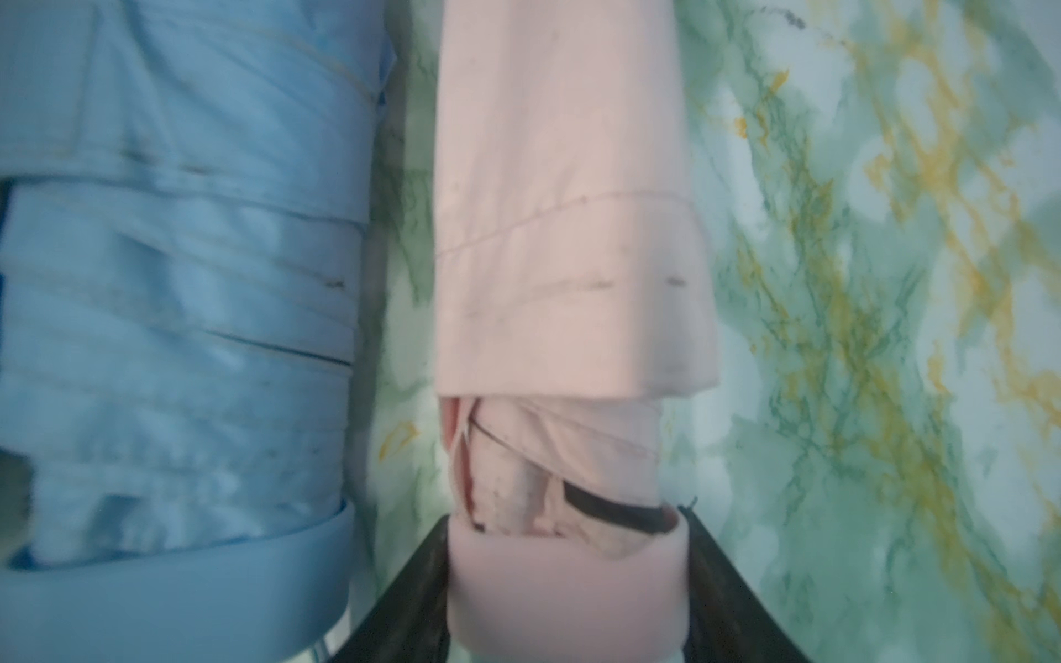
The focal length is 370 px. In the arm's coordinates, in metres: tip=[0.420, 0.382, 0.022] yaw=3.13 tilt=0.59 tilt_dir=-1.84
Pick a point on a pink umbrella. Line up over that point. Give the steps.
Pink umbrella: pixel (573, 458)
Spot straight below the gripper: (553, 535)
Gap right in the picture ≈ -0.001 m
Gap up in the picture ≈ 0.025 m
Picture right, in the arm's axes = (cos(yaw), sin(yaw)) = (cos(3.13), sin(3.13)) = (-1.000, 0.012)
Picture up, in the arm's axes = (-sin(yaw), cos(yaw)) = (-0.012, -1.000)
Move = gap right × picture right + gap up × picture up = -0.001 × (-1.000, 0.012) + 0.025 × (-0.012, -1.000) = (0.001, -0.025) m
Target = tip + move = (0.420, 0.382) + (0.001, -0.025) = (0.421, 0.357) m
Distance to move = √(0.001² + (-0.025)²) = 0.025 m
Lined up before moving (within 0.02 m)? 0.025 ≥ 0.02, so no
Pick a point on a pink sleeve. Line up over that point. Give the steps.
Pink sleeve: pixel (573, 231)
Spot straight below the gripper: (553, 535)
Gap right in the picture ≈ -0.003 m
Gap up in the picture ≈ 0.063 m
Picture right, in the arm's axes = (cos(yaw), sin(yaw)) = (cos(3.13), sin(3.13)) = (-1.000, 0.012)
Picture up, in the arm's axes = (-sin(yaw), cos(yaw)) = (-0.012, -1.000)
Move = gap right × picture right + gap up × picture up = -0.003 × (-1.000, 0.012) + 0.063 × (-0.012, -1.000) = (0.002, -0.063) m
Target = tip + move = (0.420, 0.382) + (0.002, -0.063) = (0.422, 0.319) m
Distance to move = √(0.002² + (-0.063)²) = 0.063 m
Lined up before moving (within 0.02 m)? 0.063 ≥ 0.02, so no
